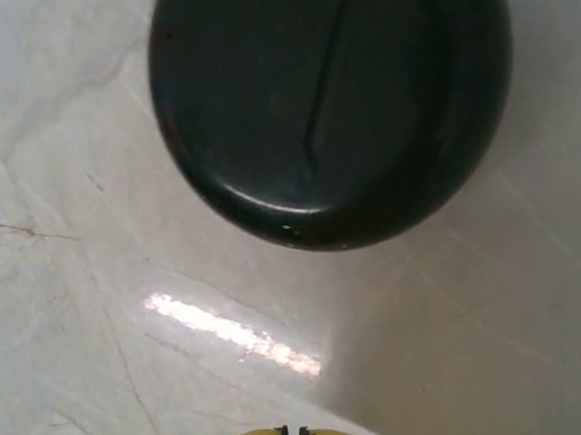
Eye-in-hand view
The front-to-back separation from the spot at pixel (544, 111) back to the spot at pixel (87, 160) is 34mm.
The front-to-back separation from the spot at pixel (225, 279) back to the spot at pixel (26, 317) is 25mm.
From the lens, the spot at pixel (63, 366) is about 128mm away.
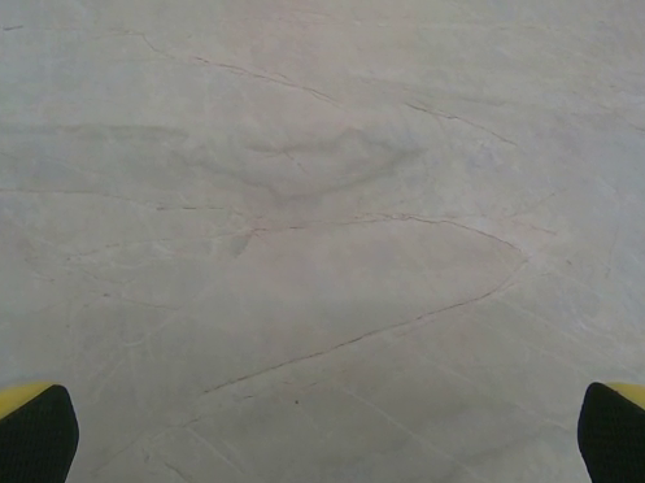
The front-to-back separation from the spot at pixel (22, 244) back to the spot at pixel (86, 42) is 68mm.
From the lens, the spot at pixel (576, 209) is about 198mm away.
